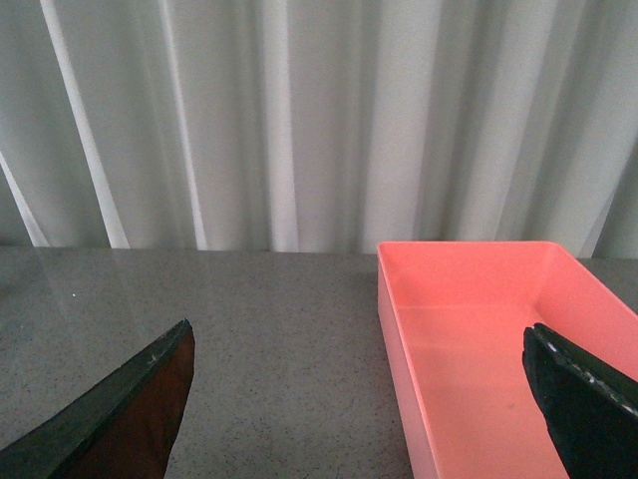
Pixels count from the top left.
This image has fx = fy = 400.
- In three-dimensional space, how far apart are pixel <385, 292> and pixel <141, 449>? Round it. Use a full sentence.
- The distance separating pixel <385, 292> and pixel <141, 449> is roughly 39 centimetres.
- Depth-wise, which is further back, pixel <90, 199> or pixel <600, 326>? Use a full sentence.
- When pixel <90, 199> and pixel <600, 326> are compared by camera distance, the farther is pixel <90, 199>.
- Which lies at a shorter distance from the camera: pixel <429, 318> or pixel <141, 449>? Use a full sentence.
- Weighing pixel <429, 318> against pixel <141, 449> for camera distance, the nearer is pixel <141, 449>.
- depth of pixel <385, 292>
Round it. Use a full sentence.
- The distance between the lens and pixel <385, 292> is 46 centimetres.
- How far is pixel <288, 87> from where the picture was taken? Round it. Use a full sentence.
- Measured from the camera, pixel <288, 87> is 56 centimetres away.
